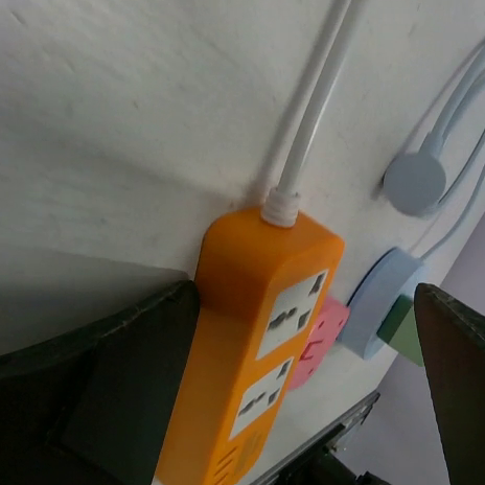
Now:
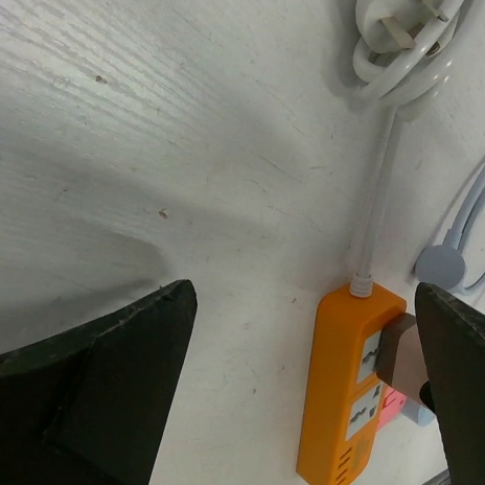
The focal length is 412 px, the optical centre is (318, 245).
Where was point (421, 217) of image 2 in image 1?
[401, 113]
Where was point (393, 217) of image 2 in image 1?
[370, 104]
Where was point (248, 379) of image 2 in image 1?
hidden
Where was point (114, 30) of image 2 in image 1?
out of view
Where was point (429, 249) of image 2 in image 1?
[401, 157]
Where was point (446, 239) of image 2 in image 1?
[424, 146]
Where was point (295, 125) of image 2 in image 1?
out of view
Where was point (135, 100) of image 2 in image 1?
out of view
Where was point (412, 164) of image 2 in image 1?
[404, 27]
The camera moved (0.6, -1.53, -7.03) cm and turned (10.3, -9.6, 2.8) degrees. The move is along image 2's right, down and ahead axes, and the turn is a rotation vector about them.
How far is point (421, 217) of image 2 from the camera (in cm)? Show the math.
Same point in image 1: (401, 113)
Lens distortion: small
Corrected for the turn = (401, 113) rotated by (-10.3, 9.6, -2.8) degrees = (466, 181)
Shift in x = 466 - 421 = 45 px
Pixels from centre = 466 - 318 = 148 px
Depth = (focal length * move right - pixels from centre * move ahead) / shift = (412 * 0.6 - 148 * (-7.03)) / 45 = (247.2 - (-1040.44)) / 45 = 1287.64 / 45 = 28.6 cm
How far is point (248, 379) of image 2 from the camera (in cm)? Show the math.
Same point in image 1: hidden, so can't triangulate
Depth by eye ~ 21.7 cm
